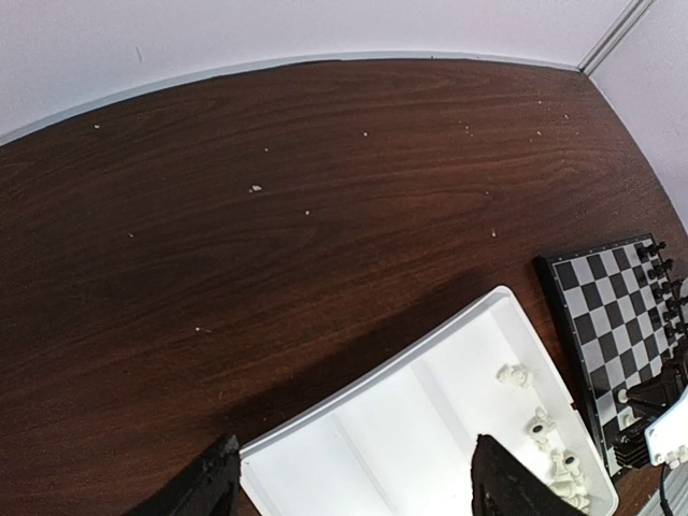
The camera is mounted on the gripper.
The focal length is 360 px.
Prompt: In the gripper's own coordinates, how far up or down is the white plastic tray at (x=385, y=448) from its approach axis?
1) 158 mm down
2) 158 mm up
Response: 1

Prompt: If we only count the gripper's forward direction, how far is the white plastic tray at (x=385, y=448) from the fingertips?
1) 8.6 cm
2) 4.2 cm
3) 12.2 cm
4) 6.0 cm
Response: 3

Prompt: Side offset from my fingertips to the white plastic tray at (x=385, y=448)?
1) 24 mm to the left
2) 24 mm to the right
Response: 2

